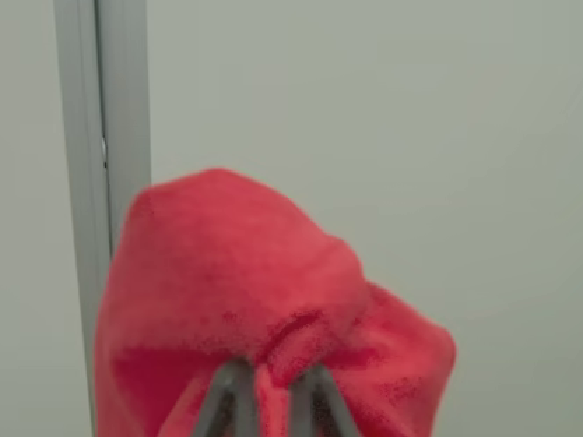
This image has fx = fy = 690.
(1) Q: distance between the spot at <467, 330> and the spot at <306, 178>? Give it in centimeters. Roughly is fine.
Solution: A string stretched from the spot at <467, 330> to the spot at <306, 178> would measure 31 centimetres.
(2) Give me the range from the camera to the spot at <568, 108>. Give it in centimeters. Roughly is fine.
Solution: The spot at <568, 108> lies at roughly 84 centimetres from the camera.
(3) How big is the depth gap between the spot at <494, 271> and the spot at <70, 31>? Give it in centimeters. Roughly is fine.
Solution: Along the optical axis, the spot at <494, 271> is offset behind the spot at <70, 31> by 29 centimetres.
(4) What distance is there between the spot at <568, 108> and the spot at <56, 427>? Give it in centimeters. Roughly is fine.
Solution: A straight line from the spot at <568, 108> to the spot at <56, 427> would be 67 centimetres long.
